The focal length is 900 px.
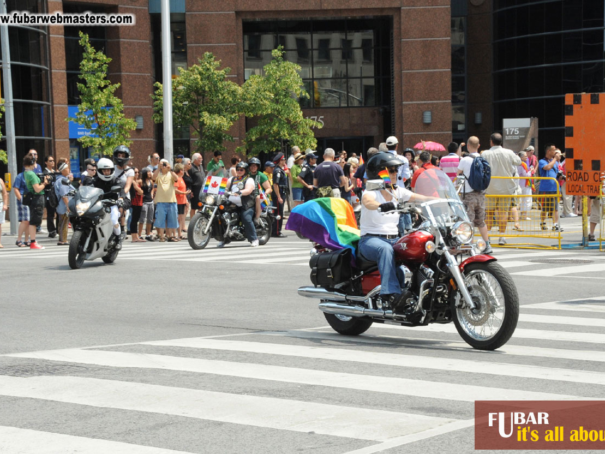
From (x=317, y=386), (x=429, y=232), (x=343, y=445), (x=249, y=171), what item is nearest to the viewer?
(x=343, y=445)

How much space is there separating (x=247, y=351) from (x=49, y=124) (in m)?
30.9

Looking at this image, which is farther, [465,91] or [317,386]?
[465,91]

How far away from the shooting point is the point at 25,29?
1379 inches

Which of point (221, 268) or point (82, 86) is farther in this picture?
point (82, 86)

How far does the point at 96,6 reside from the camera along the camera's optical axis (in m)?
39.4

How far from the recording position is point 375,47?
45947 millimetres

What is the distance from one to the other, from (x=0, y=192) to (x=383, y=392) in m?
16.1

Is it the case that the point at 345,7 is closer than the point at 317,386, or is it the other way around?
the point at 317,386

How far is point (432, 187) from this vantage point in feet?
26.4

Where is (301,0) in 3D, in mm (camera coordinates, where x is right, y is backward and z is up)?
(-50, -41219, 10428)

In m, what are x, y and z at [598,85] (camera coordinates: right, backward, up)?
(13.66, -41.44, 6.52)

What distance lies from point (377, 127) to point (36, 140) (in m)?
17.6

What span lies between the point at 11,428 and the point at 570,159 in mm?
13414

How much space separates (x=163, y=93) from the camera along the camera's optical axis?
91.3ft

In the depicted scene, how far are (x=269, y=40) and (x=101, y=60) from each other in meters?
12.9

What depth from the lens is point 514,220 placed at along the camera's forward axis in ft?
61.2

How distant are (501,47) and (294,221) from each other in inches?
1559

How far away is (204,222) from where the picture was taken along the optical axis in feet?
62.6

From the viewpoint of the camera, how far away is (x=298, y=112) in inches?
1455

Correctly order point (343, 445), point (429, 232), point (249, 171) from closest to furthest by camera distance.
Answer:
point (343, 445) → point (429, 232) → point (249, 171)

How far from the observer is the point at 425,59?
41.4 m

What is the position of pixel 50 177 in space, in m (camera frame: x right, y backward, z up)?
(-6.09, -21.63, 1.19)
